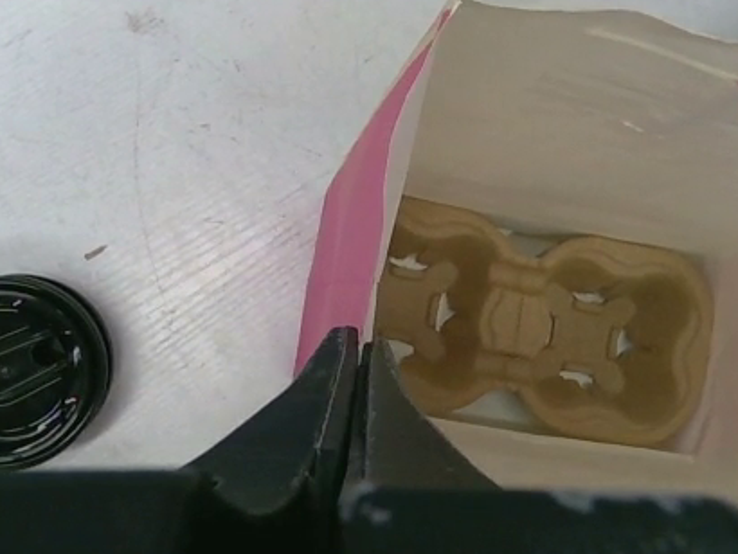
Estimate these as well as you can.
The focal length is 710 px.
hey which is further back, the spot at (440, 378) or the spot at (324, 22)
A: the spot at (440, 378)
B: the spot at (324, 22)
B

How far back from the lens is the spot at (674, 324)?
A: 42 millimeters
B: 86 millimeters
C: 357 millimeters
D: 175 millimeters
C

For the spot at (159, 452) and the spot at (312, 446), which is farther from the camera?
A: the spot at (312, 446)
B: the spot at (159, 452)
B

How far into the scene is the spot at (324, 105), counting from the camera?
A: 402 millimeters
B: 853 millimeters
A

Could you check if the spot at (386, 436) is closer to the camera than 140 millimeters?
A: Yes
B: No
A

Length of the straight line joining the spot at (159, 452) and the spot at (312, 446)?
A: 657 millimeters
B: 318 millimeters
C: 1355 millimeters
B

